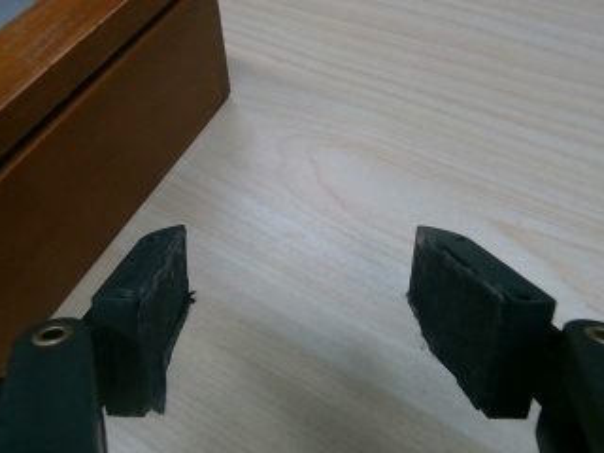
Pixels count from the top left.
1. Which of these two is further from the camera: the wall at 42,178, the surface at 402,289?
surface at 402,289
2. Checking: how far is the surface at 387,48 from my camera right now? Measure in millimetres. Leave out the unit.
193
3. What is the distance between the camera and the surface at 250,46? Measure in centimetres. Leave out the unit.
19.2
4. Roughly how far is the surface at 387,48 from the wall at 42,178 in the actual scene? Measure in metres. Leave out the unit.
0.158
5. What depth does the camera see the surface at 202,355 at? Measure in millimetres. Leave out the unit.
122
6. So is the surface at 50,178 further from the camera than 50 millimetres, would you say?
yes
